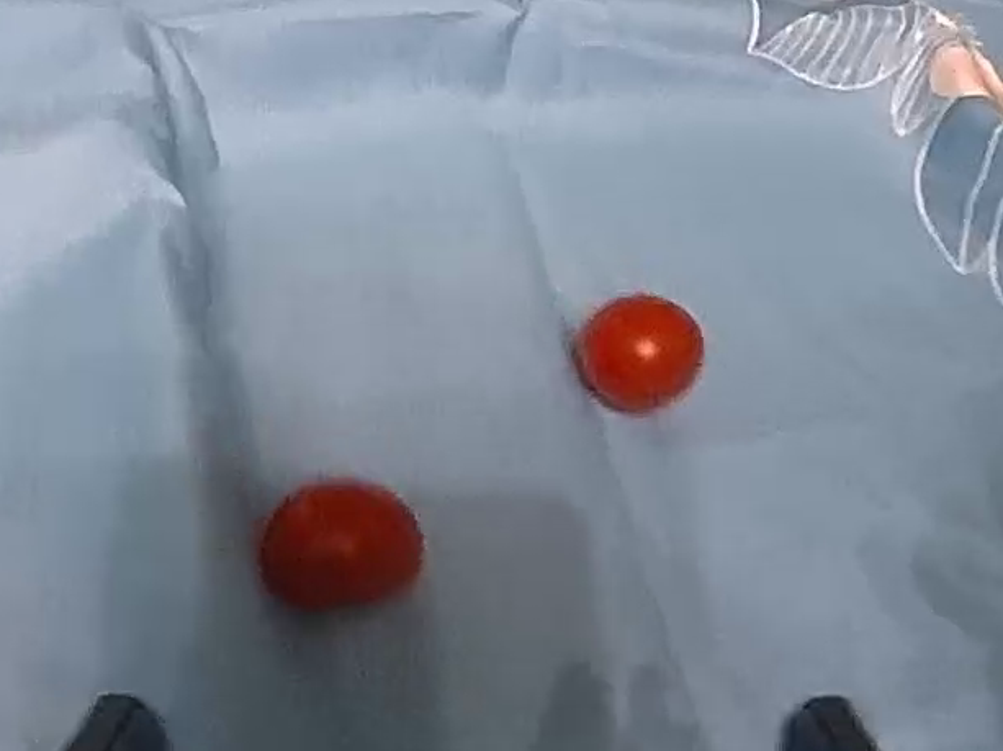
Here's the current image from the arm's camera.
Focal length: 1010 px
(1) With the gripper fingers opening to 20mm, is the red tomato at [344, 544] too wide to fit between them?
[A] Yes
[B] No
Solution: A
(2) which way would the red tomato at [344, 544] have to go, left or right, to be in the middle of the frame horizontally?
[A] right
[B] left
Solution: A
